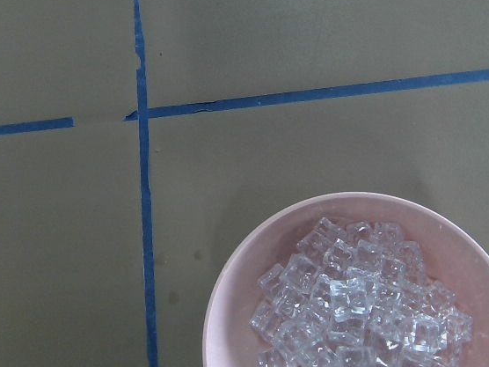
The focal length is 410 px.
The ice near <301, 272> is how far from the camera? I'd estimate 32.1 cm.
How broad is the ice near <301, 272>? 2.4 cm wide.
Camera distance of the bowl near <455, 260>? About 28.5 cm.
